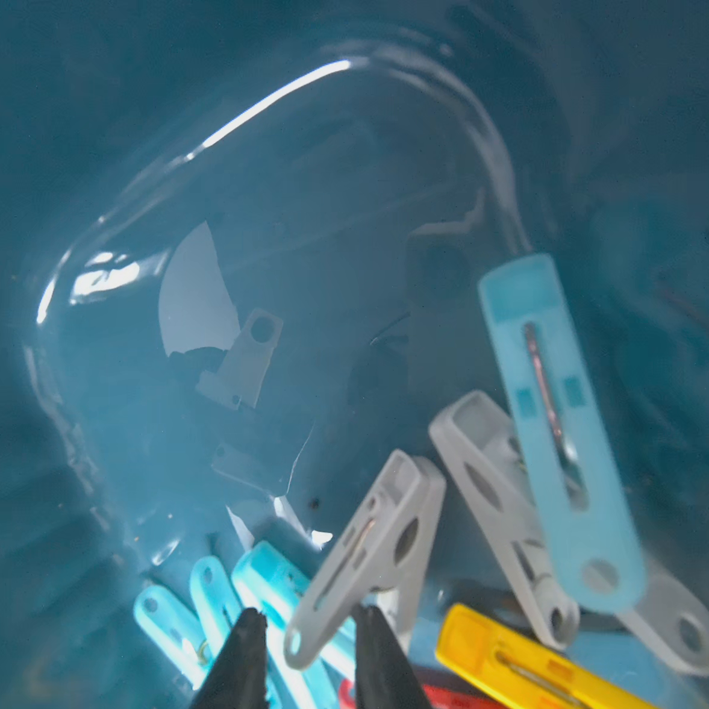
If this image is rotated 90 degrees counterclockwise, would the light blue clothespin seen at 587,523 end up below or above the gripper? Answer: above
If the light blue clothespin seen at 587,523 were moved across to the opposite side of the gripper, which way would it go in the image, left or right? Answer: left
